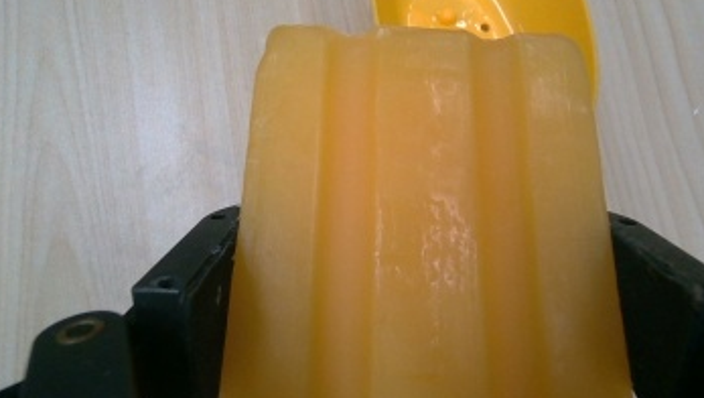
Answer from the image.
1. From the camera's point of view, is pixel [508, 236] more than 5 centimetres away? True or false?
true
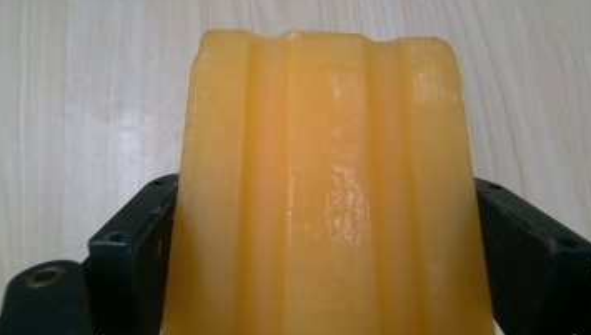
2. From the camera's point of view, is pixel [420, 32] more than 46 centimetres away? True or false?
false
